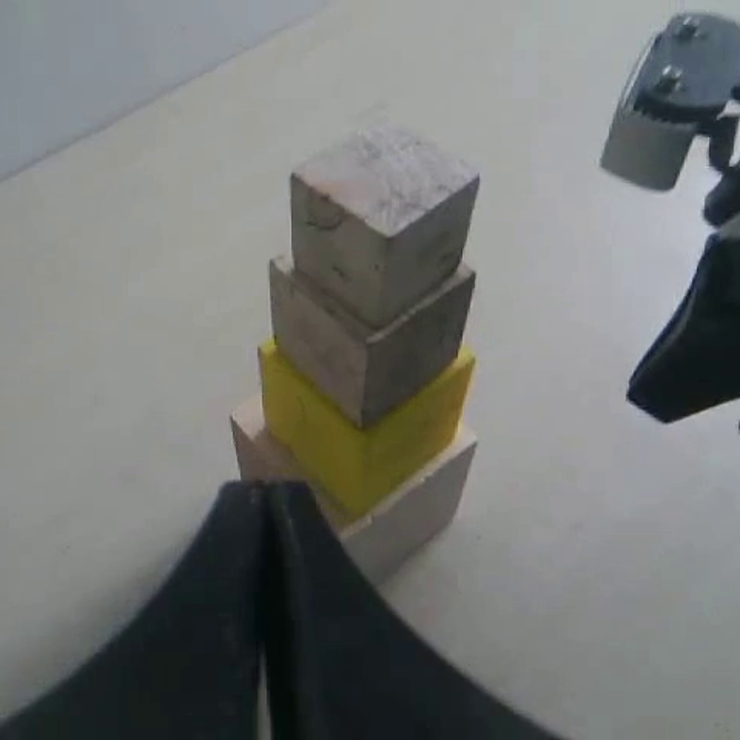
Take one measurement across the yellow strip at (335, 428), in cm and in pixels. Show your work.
Physical size: about 8.0 cm
Edges: (268, 426), (455, 433)
Size in pixels = sqrt((455 - 268)^2 + (433 - 426)^2) = 187 px
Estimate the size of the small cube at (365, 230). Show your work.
Physical size: about 5.4 cm
Edges: (321, 287), (434, 145)
Size in pixels = sqrt((434 - 321)^2 + (287 - 145)^2) = 181 px
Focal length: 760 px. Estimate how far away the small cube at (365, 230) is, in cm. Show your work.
Distance = focal length * physical size / size in pixels = 760 * 5.4 / 181 = 22.7 cm
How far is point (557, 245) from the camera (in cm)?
50.9
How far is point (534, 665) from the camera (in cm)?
34.9
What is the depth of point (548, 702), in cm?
34.0
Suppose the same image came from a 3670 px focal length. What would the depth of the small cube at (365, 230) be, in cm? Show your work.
Distance = focal length * physical size / size in pixels = 3670 * 5.4 / 181 = 109.5 cm
